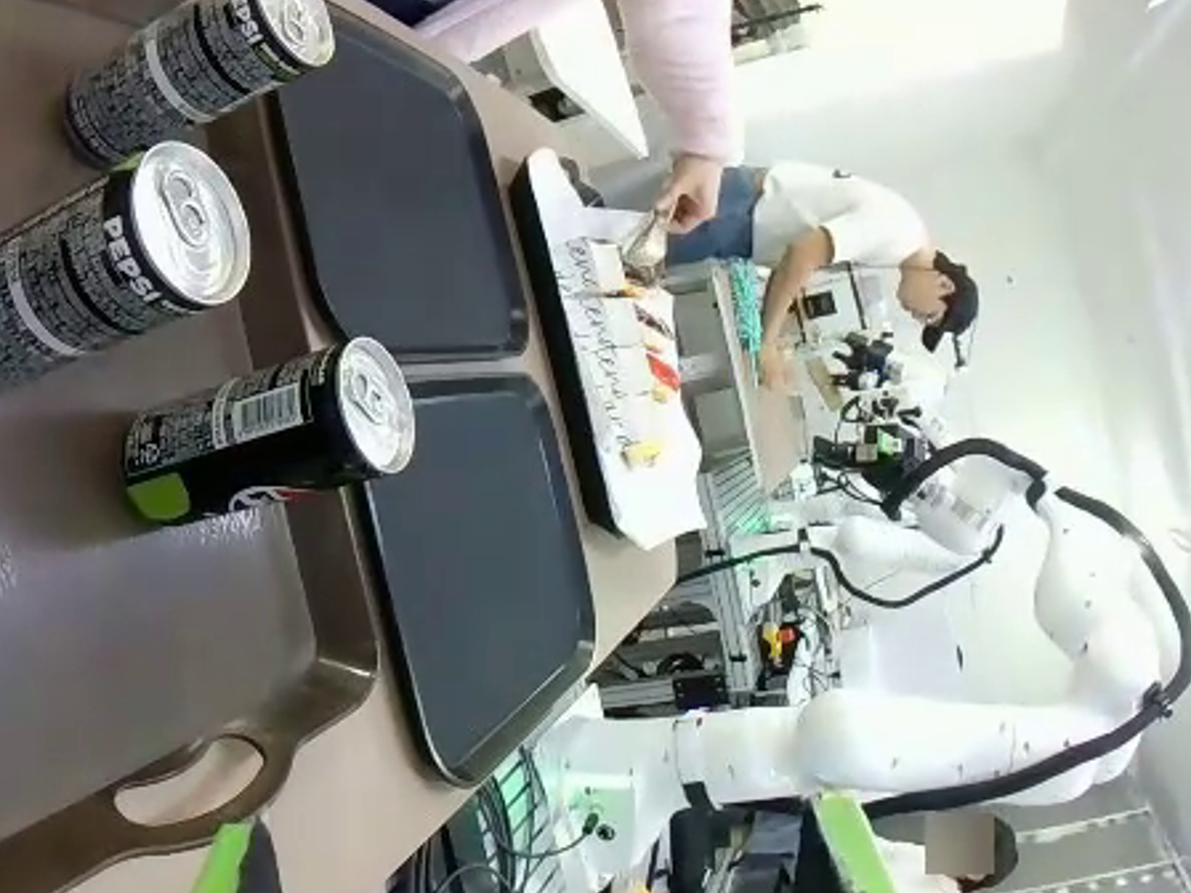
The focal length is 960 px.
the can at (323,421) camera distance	32.7 cm
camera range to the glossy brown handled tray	33.4 cm
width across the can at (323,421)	4.8 cm
